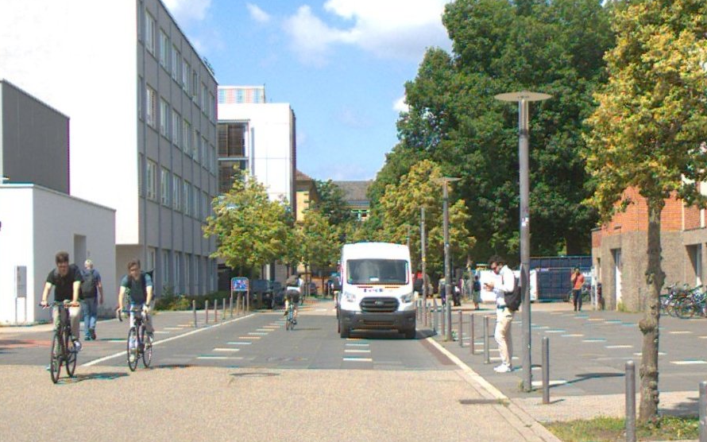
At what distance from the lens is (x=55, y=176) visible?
5267cm

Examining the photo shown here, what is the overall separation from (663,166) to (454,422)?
3.37 m

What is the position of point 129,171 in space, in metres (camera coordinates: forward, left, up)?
(62.07, 10.82, 2.28)

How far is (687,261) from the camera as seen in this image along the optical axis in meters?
50.8

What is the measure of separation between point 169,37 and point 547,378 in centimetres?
5771

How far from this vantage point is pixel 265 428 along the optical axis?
1273 centimetres

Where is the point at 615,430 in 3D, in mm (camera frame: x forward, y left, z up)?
(12768, -2620, -1992)

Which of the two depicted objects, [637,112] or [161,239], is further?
[161,239]

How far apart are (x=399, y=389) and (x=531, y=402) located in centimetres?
240

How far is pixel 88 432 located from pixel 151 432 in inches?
23.8

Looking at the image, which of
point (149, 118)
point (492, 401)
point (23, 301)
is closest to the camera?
point (492, 401)

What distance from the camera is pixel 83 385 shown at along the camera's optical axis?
1743 cm

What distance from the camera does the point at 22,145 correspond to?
4747 cm

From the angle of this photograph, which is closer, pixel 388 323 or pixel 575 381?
pixel 575 381

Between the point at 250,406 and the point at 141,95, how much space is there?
50.6m

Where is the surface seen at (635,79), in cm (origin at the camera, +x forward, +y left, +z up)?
(1253, -274, 131)

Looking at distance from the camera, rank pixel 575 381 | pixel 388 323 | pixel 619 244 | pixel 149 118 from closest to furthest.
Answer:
1. pixel 575 381
2. pixel 388 323
3. pixel 619 244
4. pixel 149 118

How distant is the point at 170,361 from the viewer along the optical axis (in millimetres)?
22233

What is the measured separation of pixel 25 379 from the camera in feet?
59.9

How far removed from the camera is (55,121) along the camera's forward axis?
174ft

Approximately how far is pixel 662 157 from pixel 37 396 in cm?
810

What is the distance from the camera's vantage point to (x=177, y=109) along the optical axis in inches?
3008

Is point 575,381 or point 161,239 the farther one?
point 161,239
